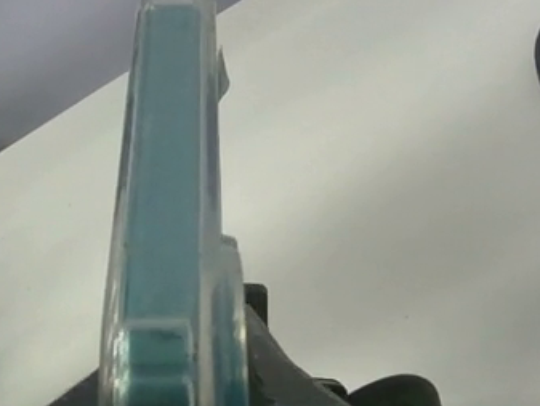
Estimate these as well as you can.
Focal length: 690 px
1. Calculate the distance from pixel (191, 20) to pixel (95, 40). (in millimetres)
Somewhere around 598 mm.
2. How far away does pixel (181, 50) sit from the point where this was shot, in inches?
Its depth is about 4.0 in.
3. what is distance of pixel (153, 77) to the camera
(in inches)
The camera is 3.8 in from pixel (153, 77).
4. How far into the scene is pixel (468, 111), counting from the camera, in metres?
The camera is 0.446 m from pixel (468, 111).
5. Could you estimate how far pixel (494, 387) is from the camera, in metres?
Approximately 0.347 m.
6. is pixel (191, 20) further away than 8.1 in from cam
nope
